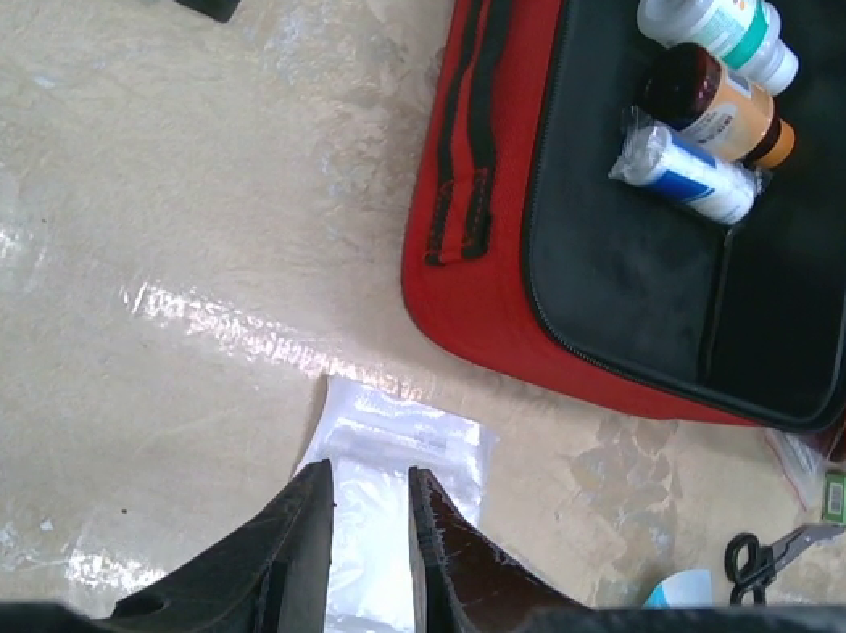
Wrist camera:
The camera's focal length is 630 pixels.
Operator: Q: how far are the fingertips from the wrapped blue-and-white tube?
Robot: 26.5 cm
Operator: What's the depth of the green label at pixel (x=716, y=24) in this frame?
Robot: 32.3 cm
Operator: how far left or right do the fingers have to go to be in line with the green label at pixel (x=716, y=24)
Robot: 17.3 cm to the right
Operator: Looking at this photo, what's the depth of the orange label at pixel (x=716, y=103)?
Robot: 31.7 cm
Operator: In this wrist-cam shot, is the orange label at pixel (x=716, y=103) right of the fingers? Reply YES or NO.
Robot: YES
